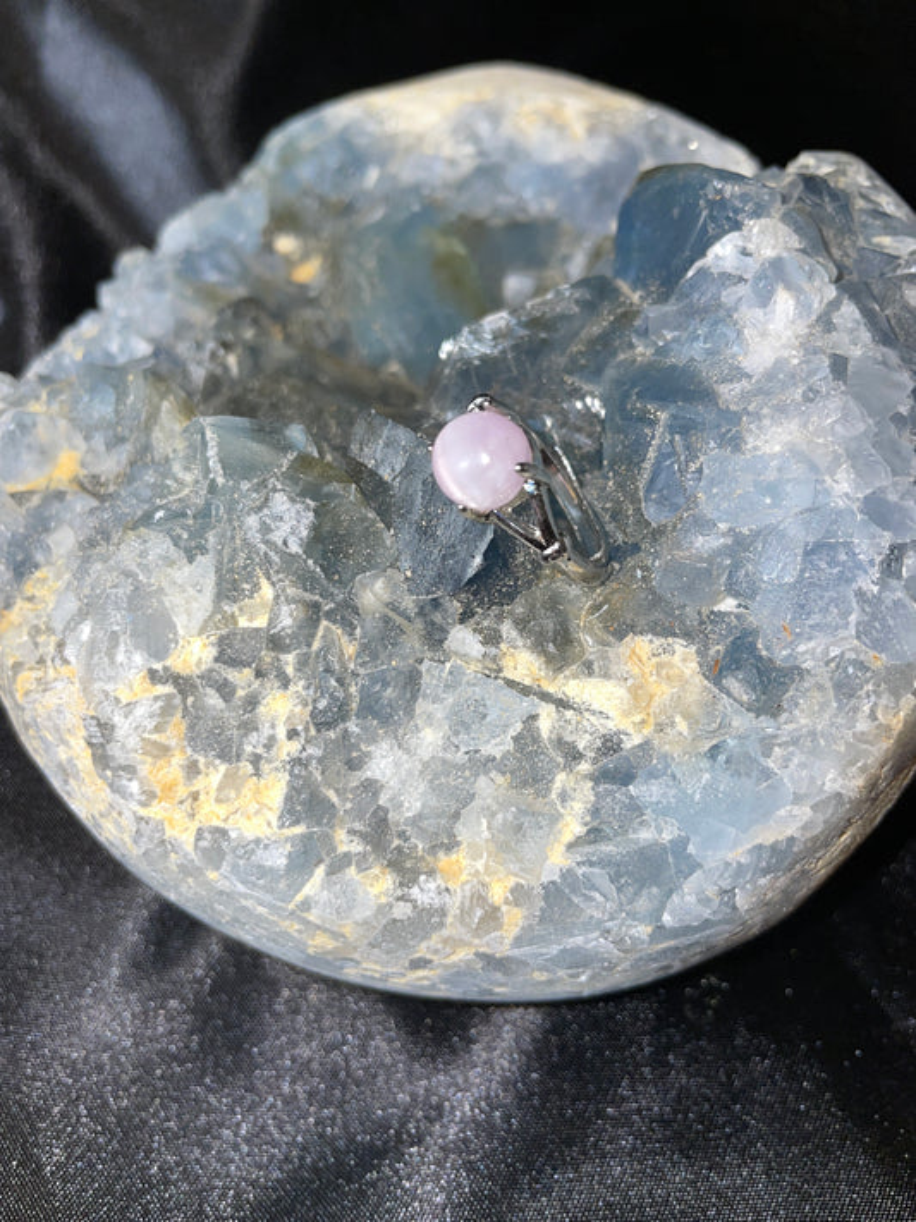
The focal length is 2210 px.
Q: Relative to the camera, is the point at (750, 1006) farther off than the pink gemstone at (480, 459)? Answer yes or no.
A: Yes
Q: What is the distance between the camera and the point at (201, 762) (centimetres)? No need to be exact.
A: About 18 centimetres from the camera.
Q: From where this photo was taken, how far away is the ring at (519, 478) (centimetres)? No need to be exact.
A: Around 18 centimetres.
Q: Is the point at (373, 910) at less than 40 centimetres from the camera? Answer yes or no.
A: Yes
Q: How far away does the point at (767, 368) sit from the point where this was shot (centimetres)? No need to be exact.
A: Approximately 18 centimetres.
